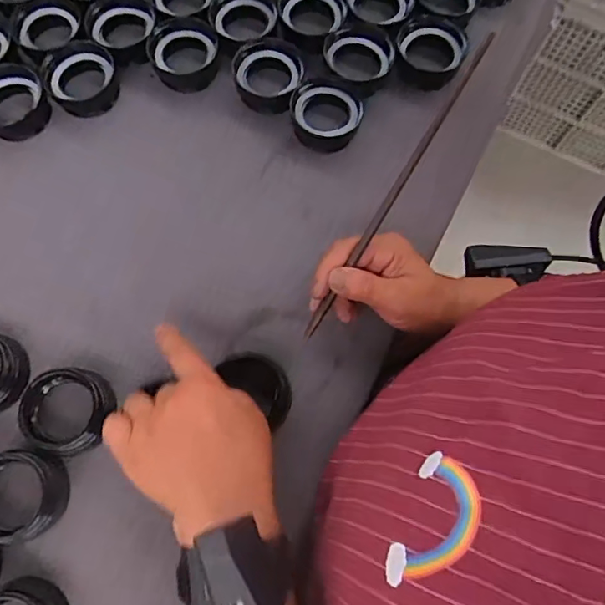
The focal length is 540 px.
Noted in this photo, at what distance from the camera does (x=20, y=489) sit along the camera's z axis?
39.3 cm

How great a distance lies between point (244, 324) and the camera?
0.457 meters

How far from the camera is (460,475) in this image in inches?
10.25

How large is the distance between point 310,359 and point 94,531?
0.700 feet

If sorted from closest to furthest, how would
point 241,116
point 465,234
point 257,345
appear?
point 257,345 → point 241,116 → point 465,234

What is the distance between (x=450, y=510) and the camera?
0.252 metres

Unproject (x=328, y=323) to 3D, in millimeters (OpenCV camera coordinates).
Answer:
(22, 18, 457)

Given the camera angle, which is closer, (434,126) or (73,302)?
(434,126)

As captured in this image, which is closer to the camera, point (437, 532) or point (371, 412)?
point (437, 532)

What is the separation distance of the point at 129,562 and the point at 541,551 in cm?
31.4

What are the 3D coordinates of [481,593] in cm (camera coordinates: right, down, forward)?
(7.1, 11.5, 21.6)

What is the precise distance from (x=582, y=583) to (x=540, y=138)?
1.192m

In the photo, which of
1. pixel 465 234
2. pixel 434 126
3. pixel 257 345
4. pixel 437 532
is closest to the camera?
pixel 437 532

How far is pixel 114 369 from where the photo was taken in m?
0.449

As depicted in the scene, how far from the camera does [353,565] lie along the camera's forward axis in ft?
0.897

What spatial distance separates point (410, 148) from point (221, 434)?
0.322 meters

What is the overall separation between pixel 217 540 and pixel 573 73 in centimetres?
110.4

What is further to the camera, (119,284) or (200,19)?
(200,19)

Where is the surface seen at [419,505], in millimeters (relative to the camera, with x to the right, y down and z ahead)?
(56, 98, 262)

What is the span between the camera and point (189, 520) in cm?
32.3

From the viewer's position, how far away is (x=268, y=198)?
50.3 centimetres

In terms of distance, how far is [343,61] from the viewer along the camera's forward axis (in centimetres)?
54.5

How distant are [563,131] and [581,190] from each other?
15.5cm
